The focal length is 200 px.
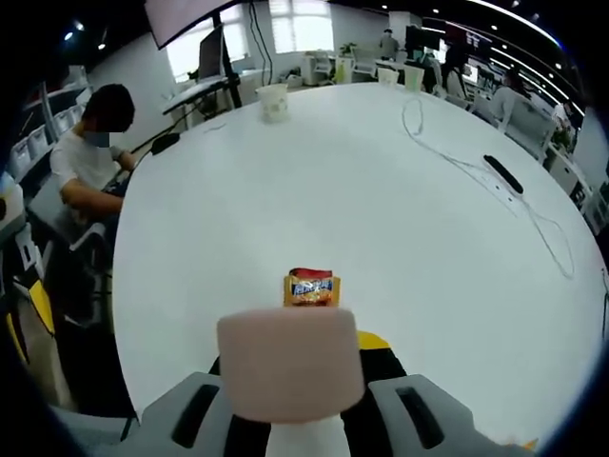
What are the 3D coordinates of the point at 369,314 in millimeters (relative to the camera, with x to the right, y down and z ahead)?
(50, 64, 150)

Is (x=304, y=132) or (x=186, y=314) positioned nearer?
(x=186, y=314)

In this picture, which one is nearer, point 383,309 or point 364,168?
point 383,309

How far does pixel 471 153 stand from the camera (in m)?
0.298

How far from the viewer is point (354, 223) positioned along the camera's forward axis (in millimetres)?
207

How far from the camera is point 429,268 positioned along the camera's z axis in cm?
16.8

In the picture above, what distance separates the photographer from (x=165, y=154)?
39.6 cm

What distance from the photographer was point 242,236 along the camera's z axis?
209mm

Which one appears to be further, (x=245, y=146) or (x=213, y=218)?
(x=245, y=146)

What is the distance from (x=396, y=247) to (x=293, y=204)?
0.123 m

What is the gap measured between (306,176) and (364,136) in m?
0.161

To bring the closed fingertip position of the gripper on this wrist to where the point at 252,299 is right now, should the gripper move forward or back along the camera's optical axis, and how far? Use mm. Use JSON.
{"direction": "forward", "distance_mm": 38}

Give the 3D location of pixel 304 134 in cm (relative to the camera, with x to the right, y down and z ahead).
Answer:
(-0.6, -18.9, 34.4)

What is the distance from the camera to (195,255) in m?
0.198

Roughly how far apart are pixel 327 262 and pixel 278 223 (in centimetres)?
7.1

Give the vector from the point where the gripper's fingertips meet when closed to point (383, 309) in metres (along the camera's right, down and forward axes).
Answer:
(0.050, 0.006, 0.023)

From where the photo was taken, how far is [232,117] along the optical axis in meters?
0.477

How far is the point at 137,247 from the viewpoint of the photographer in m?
0.214

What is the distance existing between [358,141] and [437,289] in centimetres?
27.1

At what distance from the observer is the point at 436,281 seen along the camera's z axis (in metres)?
0.159

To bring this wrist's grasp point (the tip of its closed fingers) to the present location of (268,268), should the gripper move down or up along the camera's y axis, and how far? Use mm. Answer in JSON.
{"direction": "up", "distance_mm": 25}

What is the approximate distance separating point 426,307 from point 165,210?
356 mm

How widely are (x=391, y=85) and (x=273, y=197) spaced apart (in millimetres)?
833

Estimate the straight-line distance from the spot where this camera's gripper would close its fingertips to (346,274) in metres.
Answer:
0.055

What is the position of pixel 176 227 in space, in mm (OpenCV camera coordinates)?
(-177, -12, 228)

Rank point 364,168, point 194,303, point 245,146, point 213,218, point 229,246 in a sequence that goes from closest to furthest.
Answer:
point 194,303, point 229,246, point 213,218, point 364,168, point 245,146

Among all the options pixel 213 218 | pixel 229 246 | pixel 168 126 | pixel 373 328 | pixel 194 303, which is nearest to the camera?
pixel 373 328
